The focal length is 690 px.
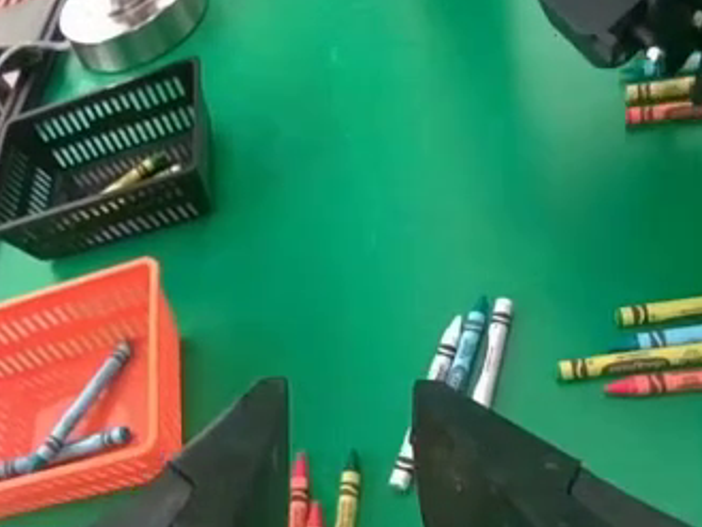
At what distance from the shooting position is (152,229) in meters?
0.45

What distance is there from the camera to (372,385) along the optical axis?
0.35 m

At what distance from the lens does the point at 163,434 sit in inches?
12.48

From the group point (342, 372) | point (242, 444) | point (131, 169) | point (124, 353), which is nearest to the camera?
point (242, 444)

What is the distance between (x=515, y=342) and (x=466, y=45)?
22.9 centimetres

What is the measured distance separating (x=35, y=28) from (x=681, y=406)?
105.09 inches

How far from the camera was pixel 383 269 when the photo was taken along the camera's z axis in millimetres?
390

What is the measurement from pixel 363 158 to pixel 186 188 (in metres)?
0.11

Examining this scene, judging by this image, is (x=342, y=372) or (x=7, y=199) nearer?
(x=342, y=372)

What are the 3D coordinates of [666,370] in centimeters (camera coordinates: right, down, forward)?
(13.9, 4.8, 31.8)

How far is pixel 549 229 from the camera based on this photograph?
37.8 centimetres

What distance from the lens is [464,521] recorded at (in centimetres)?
8.2

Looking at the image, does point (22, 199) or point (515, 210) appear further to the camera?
point (22, 199)

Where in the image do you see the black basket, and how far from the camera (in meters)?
(92, 167), 0.505 meters

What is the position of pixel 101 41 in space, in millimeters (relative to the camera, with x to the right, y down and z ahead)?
(-206, -183, 559)

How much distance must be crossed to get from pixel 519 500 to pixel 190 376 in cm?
33.2

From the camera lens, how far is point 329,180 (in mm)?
441

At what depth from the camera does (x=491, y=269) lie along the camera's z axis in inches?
14.67
